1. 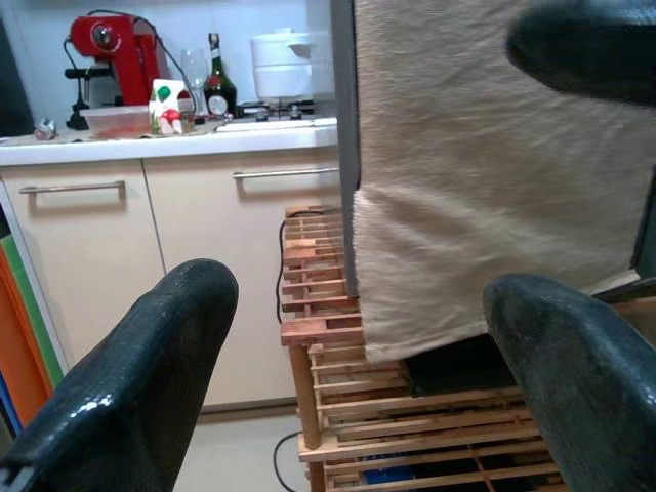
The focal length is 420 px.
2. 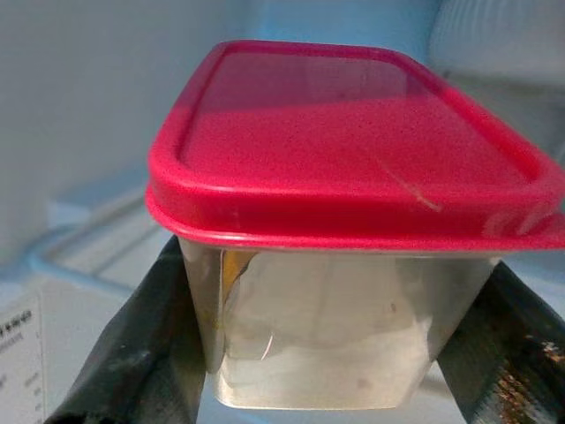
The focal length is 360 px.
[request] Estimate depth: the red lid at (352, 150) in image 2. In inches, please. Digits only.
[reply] 2.4
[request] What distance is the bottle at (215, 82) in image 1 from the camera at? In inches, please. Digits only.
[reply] 45.2
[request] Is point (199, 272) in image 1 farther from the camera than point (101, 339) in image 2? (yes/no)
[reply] yes
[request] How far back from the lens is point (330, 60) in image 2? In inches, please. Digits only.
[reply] 3.9
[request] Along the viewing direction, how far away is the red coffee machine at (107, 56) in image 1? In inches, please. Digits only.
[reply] 39.5
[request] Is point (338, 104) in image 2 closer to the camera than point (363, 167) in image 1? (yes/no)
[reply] yes
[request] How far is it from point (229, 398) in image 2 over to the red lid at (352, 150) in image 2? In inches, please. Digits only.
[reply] 2.5
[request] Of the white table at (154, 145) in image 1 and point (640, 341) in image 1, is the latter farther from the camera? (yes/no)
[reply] no
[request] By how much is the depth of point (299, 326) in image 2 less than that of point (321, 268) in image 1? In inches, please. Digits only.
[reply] 21.8
